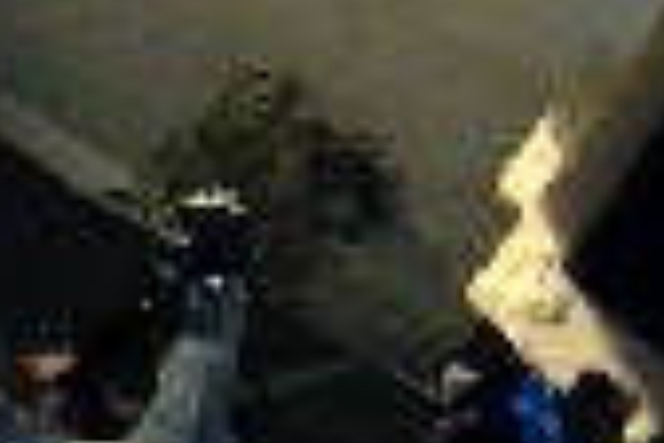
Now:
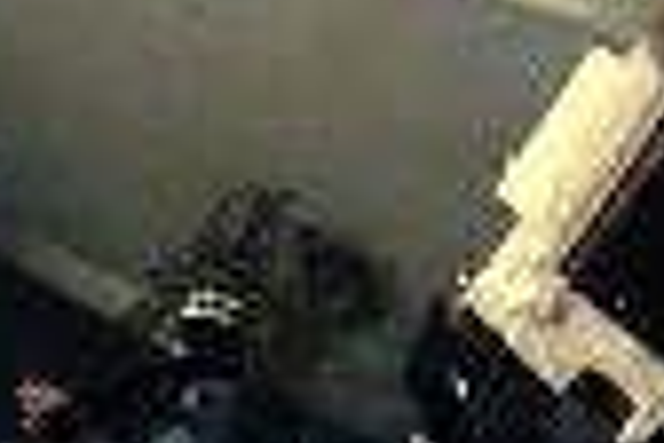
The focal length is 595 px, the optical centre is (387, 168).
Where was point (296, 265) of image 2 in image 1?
[299, 161]
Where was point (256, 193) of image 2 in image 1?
[257, 76]
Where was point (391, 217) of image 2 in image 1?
[399, 112]
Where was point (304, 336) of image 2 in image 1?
[304, 242]
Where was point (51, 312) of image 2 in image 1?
[15, 177]
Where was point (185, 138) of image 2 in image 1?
[195, 9]
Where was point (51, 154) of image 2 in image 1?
[38, 10]
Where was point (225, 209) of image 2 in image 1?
[226, 93]
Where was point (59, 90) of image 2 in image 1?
out of view
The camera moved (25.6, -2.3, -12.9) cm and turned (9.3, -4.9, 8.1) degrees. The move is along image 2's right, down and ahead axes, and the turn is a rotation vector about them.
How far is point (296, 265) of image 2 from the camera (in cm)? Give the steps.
Same point in image 1: (299, 161)
Lens distortion: small
With the camera's turn undone = (299, 161) rotated by (-9.3, 4.9, -8.1) degrees = (356, 267)
Shift in x = 356 − 296 = 60 px
Pixels from centre = 356 − 387 = -31 px
Depth = (focal length × move right − pixels from centre × move ahead) ÷ shift = (595 × 25.6 − (-31) × (-12.9)) ÷ 60 = (15232 − 399.9) ÷ 60 = 14832.1 ÷ 60 = 247.2 cm
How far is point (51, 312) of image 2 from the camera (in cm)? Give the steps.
Same point in image 1: (15, 177)
Lens distortion: too large to triangulate
Depth by eye ≈ 280.9 cm
